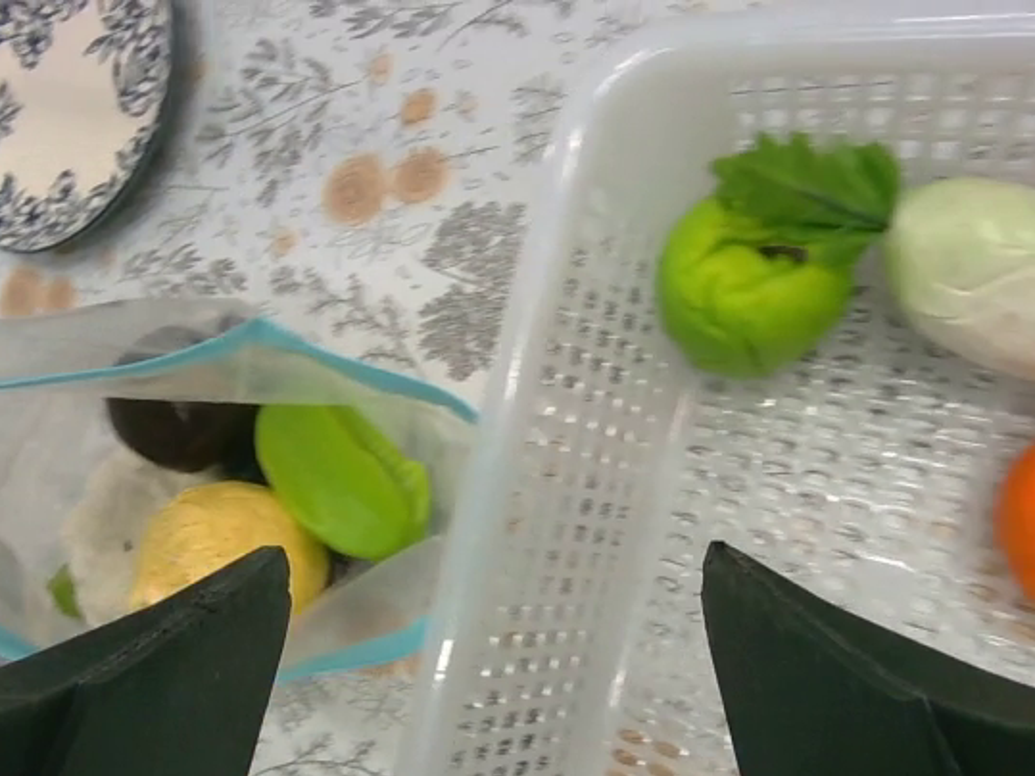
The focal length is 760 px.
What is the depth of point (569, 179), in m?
0.244
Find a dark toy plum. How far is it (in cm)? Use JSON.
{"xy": [175, 425], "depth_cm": 31.9}
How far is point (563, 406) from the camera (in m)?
0.265
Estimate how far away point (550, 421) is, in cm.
25.9
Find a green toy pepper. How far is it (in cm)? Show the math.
Position in the image: (338, 477)
Opposite edges: (298, 523), (378, 430)
Span in pixels = √((378 - 298)² + (523 - 430)²) = 123 px
Actual span ≈ 5.2 cm
Depth = focal length × actual span / span in pixels = 760 × 5.2 / 123 = 32.1 cm
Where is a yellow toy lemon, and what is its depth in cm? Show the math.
Position in the image: (210, 548)
Opposite edges: (140, 544), (324, 548)
Span in pixels = √((324 - 140)² + (548 - 544)²) = 184 px
Actual span ≈ 6.9 cm
Depth = focal length × actual span / span in pixels = 760 × 6.9 / 184 = 28.5 cm
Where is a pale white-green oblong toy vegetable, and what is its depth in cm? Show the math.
Position in the image: (1010, 277)
Opposite edges: (987, 367), (1030, 186)
Span in pixels = √((1030 - 987)² + (367 - 186)²) = 186 px
Actual span ≈ 5.4 cm
Depth = focal length × actual span / span in pixels = 760 × 5.4 / 186 = 22.1 cm
